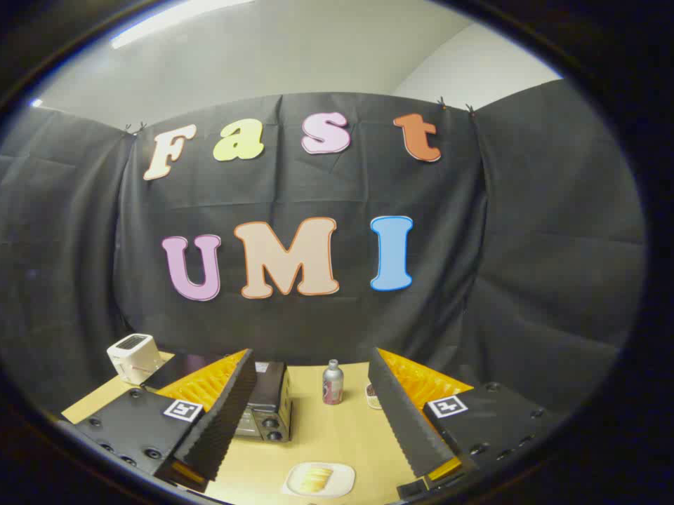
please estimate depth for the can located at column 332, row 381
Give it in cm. 54.3
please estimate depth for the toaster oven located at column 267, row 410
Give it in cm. 33.8
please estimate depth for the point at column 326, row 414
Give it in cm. 51.4
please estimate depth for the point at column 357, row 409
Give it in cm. 53.7
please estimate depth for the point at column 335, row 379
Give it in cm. 54.4
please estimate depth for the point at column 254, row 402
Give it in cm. 35.3
